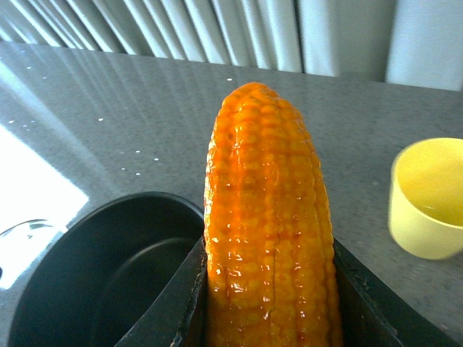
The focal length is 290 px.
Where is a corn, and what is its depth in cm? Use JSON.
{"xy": [272, 289], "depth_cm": 7.2}
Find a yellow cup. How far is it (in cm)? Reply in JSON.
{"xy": [427, 186], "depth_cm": 25.0}
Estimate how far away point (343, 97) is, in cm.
41.1
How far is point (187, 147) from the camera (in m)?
0.435
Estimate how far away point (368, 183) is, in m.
0.316
